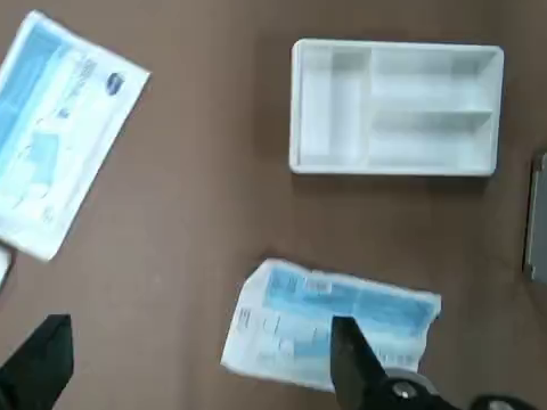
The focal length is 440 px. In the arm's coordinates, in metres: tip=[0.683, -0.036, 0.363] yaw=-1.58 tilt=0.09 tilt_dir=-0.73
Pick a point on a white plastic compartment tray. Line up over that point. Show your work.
White plastic compartment tray: at (381, 107)
Going straight down, the gripper lands at: (207, 204)
Offset right in the image ≈ 0.205 m
Offset up in the image ≈ 0.112 m
Image right, in the arm's axes = (cos(yaw), sin(yaw)) = (cos(-1.58), sin(-1.58)) = (-0.009, -1.000)
Image up, in the arm's axes = (-sin(yaw), cos(yaw)) = (1.000, -0.009)
Move = offset right × image right + offset up × image up = 0.205 × (-0.009, -1.000) + 0.112 × (1.000, -0.009) = (0.110, -0.206) m
New position = tip + move = (0.683, -0.036) + (0.110, -0.206) = (0.793, -0.242) m
Distance to move = √(0.110² + (-0.206)²) = 0.234 m
Lined up already (within 0.02 m)? 0.234 ≥ 0.02, so no
